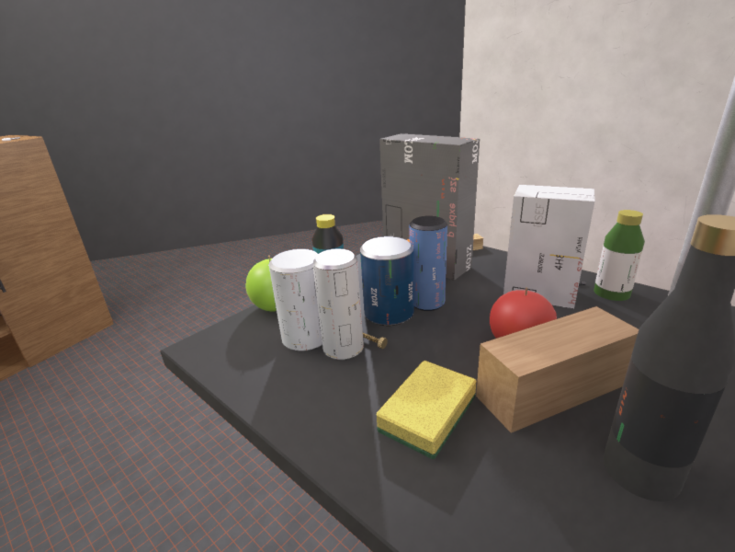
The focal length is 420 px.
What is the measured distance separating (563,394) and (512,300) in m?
0.125

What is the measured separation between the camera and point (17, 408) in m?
1.522

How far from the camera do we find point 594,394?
450 millimetres

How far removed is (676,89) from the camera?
71.6 centimetres

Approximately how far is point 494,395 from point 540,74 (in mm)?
709

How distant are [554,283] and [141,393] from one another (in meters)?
1.524

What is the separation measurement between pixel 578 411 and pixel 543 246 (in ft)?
0.796

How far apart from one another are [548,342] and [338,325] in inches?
9.20

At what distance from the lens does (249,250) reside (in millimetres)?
2762

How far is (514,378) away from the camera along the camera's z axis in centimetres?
39.2

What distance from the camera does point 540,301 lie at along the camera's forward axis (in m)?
0.503

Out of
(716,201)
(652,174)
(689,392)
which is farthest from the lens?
(652,174)

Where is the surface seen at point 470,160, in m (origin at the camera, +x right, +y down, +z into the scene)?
(0.160, -0.178, 0.649)

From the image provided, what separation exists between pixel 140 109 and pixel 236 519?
2.336 metres

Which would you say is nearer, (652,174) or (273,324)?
(273,324)

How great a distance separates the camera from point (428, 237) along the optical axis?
573 mm

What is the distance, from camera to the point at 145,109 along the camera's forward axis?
2472 millimetres

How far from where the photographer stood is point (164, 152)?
8.504 ft

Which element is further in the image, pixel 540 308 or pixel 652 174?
pixel 652 174

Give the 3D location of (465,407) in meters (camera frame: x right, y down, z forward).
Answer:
(0.102, 0.137, 0.439)

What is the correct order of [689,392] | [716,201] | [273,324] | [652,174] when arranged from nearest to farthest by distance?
[689,392]
[716,201]
[273,324]
[652,174]

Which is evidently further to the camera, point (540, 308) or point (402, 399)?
point (540, 308)

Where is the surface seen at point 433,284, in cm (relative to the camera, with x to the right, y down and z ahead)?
(9.5, 1.3, 60.5)
